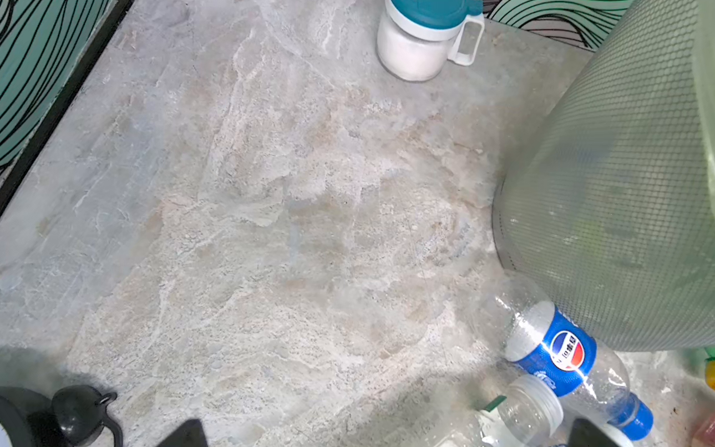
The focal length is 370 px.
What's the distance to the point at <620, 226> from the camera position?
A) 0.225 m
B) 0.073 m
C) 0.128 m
A

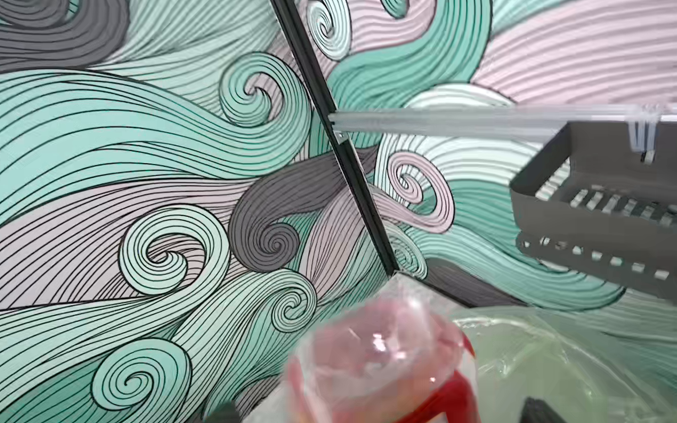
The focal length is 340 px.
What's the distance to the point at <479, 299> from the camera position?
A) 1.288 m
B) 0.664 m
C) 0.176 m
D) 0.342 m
B

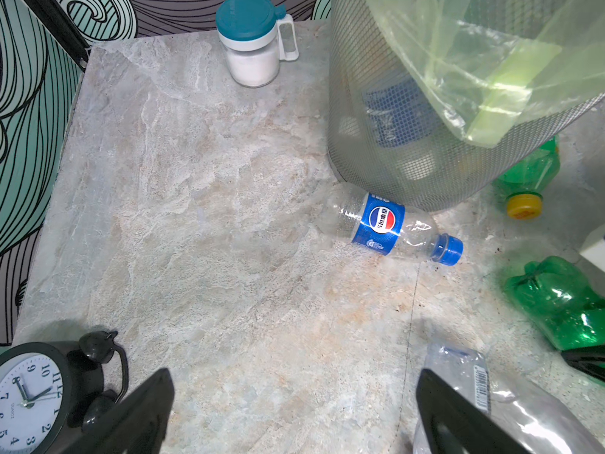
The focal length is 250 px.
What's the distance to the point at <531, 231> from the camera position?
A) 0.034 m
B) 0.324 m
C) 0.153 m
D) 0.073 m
B

